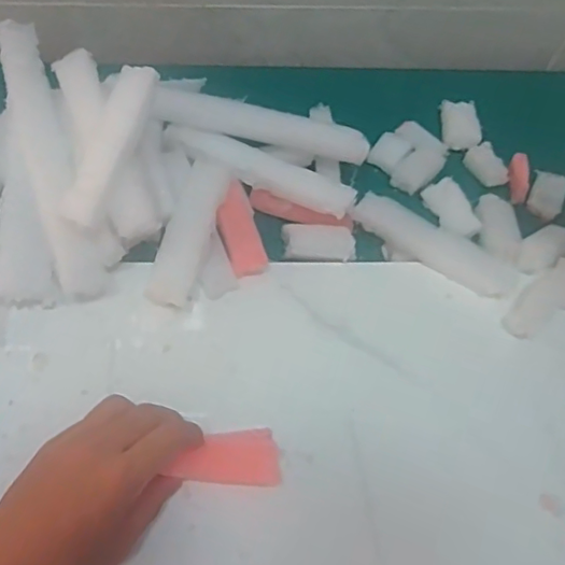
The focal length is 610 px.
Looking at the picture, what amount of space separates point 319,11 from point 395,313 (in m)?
0.360

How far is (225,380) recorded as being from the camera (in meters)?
0.454

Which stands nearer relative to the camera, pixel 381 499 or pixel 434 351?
pixel 381 499

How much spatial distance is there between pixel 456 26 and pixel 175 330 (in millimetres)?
502

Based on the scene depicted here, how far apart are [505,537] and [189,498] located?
20.4 centimetres

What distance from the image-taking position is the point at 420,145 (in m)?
0.629

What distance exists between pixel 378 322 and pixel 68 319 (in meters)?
0.242

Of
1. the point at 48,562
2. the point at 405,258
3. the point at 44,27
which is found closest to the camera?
the point at 48,562

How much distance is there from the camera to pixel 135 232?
0.444 m

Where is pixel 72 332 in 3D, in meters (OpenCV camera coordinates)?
(-0.158, 0.037, 0.446)

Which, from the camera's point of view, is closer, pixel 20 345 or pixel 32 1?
pixel 20 345

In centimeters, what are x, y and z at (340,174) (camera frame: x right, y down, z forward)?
(5.2, -10.2, 58.2)

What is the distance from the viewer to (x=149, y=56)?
2.169ft

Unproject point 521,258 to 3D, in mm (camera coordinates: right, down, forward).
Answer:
(197, -22, 553)

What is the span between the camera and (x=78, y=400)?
0.421 metres

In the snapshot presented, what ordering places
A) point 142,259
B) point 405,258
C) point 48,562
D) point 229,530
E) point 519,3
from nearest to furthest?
point 48,562, point 229,530, point 142,259, point 405,258, point 519,3

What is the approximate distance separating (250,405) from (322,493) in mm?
74

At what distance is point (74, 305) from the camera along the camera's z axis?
45.9cm

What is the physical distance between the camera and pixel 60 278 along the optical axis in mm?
437

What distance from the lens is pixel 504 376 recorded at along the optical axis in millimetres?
494

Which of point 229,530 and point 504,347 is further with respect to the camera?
point 504,347

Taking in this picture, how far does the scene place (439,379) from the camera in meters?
0.480

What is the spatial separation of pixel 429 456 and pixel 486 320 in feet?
0.444
